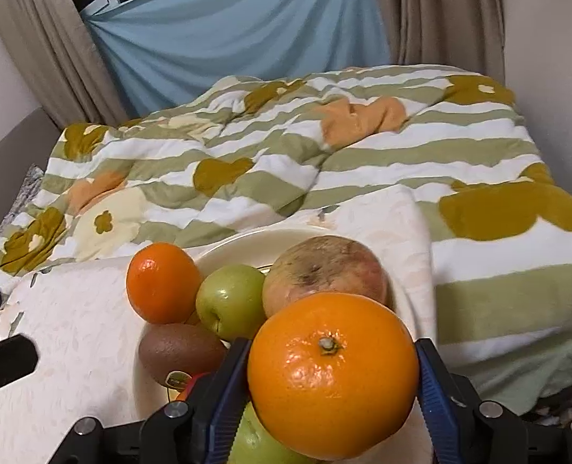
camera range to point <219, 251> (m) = 0.264
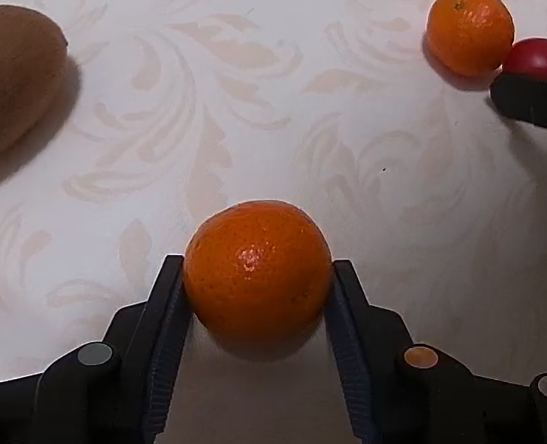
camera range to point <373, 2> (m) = 0.177
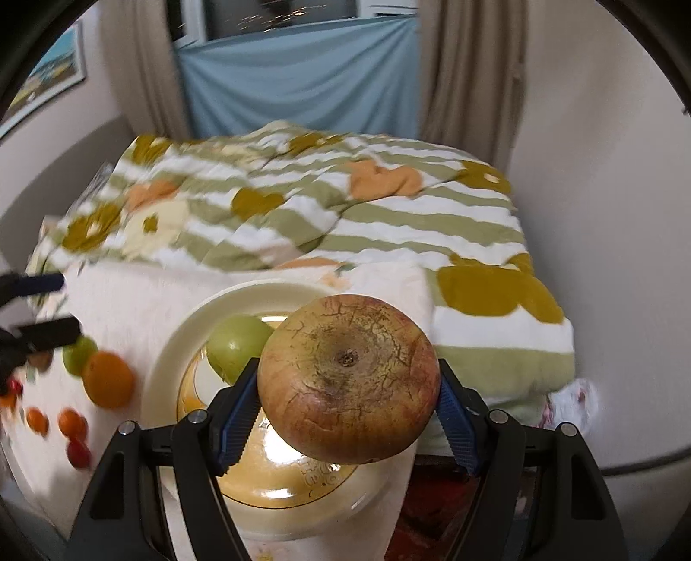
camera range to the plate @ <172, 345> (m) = 0.187
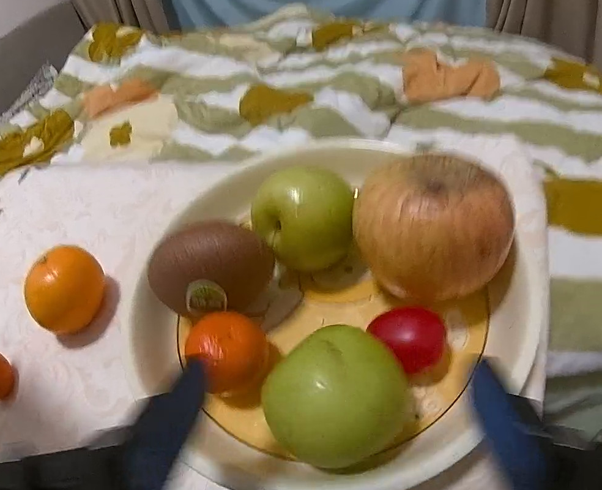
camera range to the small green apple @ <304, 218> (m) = 0.170
